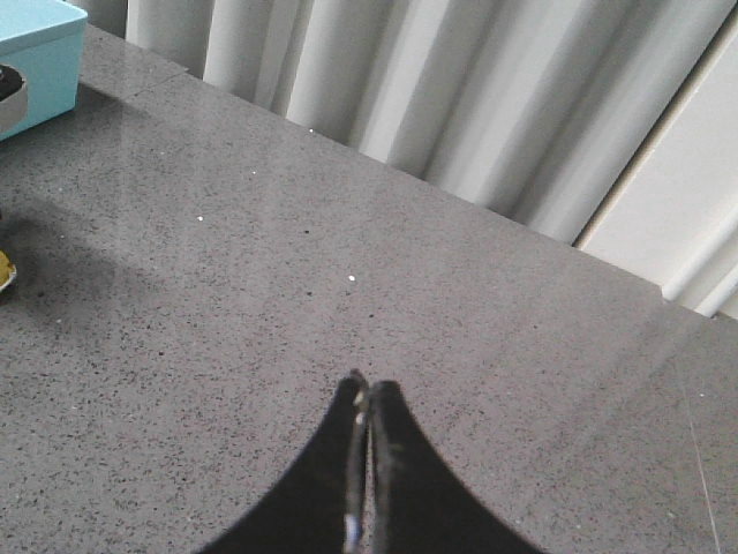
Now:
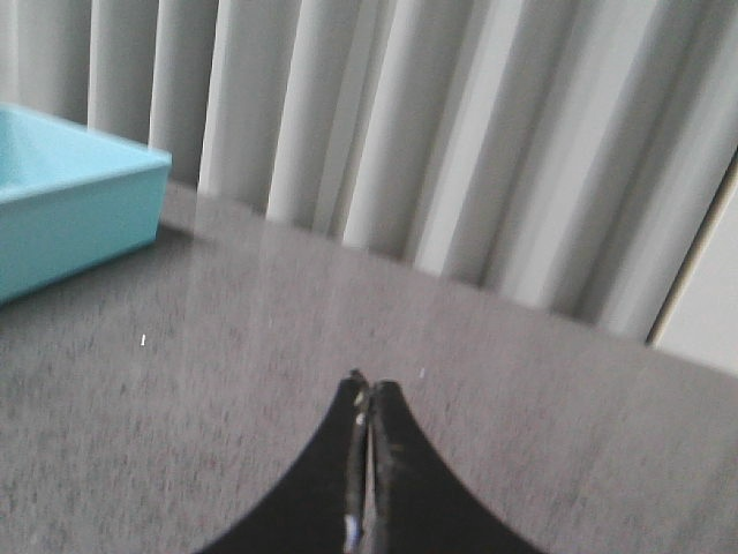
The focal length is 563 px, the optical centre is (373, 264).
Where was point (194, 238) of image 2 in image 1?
[120, 105]
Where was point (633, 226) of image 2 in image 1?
[583, 129]
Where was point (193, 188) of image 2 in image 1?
[119, 41]
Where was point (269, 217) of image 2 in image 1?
[204, 85]
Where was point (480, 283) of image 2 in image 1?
[424, 172]
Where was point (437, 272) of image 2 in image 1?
[382, 159]
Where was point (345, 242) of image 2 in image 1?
[289, 116]
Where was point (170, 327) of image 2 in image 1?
[91, 220]
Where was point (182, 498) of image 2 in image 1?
[102, 412]
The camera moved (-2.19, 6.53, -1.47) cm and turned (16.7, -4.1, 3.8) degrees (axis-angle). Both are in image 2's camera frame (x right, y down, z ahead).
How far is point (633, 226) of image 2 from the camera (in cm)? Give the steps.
Match in image 1: (583, 129)
Lens distortion: small
With the camera's turn undone = (583, 129) rotated by (-16.7, 4.1, -3.8) degrees = (619, 279)
Shift in y = 279 - 226 = 53 px
Pixels from centre = 279 - 264 = 15 px
Depth = (focal length · move down - pixels from centre · move ahead) / shift = (563 · 6.53 - 15 · (-1.47)) / 53 = (3676.39 - (-22.05)) / 53 = 3698.44 / 53 = 69.8 cm
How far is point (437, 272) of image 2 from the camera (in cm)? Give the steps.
Match in image 1: (382, 159)
Lens distortion: small
With the camera's turn undone = (382, 159) rotated by (-16.7, 4.1, -3.8) degrees = (421, 323)
Shift in y = 323 - 272 = 51 px
Pixels from centre = 323 - 264 = 59 px
Depth = (focal length · move down - pixels from centre · move ahead) / shift = (563 · 6.53 - 59 · (-1.47)) / 51 = (3676.39 - (-86.73)) / 51 = 3763.12 / 51 = 73.8 cm
